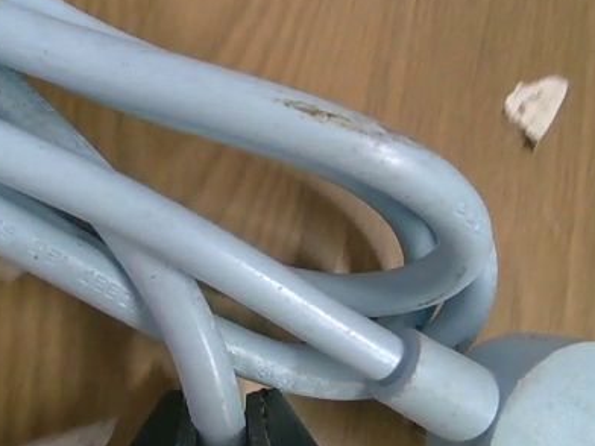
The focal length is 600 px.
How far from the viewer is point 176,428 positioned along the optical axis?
0.077 metres

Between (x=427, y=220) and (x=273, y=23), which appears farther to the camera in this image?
(x=273, y=23)

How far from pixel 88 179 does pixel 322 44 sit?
0.059m

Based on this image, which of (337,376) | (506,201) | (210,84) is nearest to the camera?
(210,84)

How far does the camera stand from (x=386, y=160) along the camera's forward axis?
73 millimetres

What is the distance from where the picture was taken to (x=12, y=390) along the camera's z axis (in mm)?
85

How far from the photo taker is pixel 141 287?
0.251 feet

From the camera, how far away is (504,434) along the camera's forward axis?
3.29 inches

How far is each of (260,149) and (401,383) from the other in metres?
0.036

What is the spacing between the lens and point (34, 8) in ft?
0.240

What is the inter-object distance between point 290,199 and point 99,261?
3.9 cm

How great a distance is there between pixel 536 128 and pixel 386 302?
0.063 metres

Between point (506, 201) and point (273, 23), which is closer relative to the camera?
point (273, 23)

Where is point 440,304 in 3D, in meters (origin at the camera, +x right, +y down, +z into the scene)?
(0.023, 0.013, 0.100)

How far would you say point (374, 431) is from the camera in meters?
0.111

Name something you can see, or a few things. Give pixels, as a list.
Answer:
- light-blue coiled cable (202, 102)

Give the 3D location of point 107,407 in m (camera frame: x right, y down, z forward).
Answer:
(-0.030, 0.029, 0.091)

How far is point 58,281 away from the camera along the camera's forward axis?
0.253 feet
